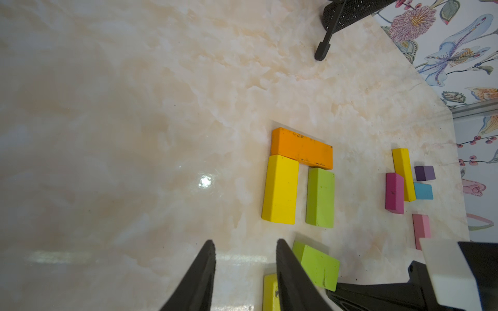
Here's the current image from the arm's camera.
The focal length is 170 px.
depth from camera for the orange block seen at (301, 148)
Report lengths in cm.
19.1 cm or so.
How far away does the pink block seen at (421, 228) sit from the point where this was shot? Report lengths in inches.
Somewhere near 12.8 in.
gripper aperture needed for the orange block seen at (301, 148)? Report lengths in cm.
Approximately 3.1 cm.
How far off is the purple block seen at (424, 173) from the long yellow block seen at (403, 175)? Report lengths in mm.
Best guess: 98 mm.
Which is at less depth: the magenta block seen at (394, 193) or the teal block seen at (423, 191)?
The magenta block is closest.
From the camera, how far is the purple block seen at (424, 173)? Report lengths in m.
It's roughly 0.362 m from the lens.
